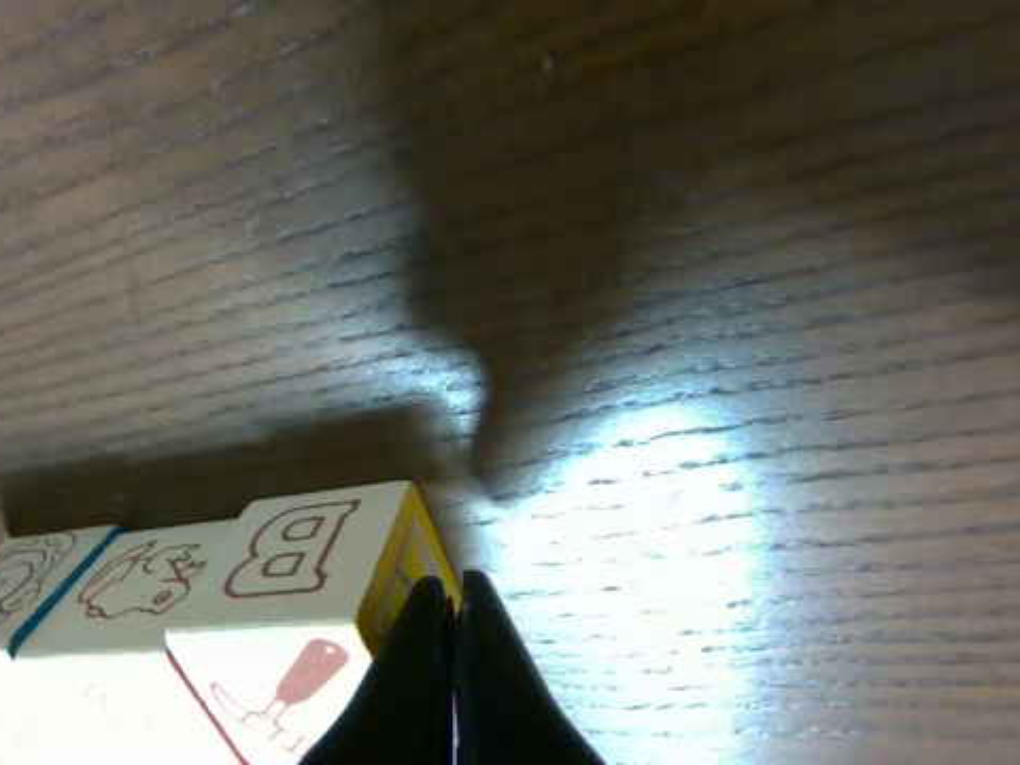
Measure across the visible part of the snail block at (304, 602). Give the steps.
Actual size ≈ 4.4 cm
Opposite edges: (203, 702), (417, 492)
Size in the image = √((417 − 203)² + (702 − 492)²) = 300 px
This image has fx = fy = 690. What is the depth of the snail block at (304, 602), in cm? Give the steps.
Distance = focal length × actual size ÷ size in the image = 690 × 4.4 ÷ 300 = 10.1 cm
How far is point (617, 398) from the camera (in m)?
0.094
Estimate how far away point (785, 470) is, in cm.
9.3
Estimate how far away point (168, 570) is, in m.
0.116
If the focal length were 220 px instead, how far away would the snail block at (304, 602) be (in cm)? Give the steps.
Distance = focal length × actual size ÷ size in the image = 220 × 4.4 ÷ 300 = 3.2 cm
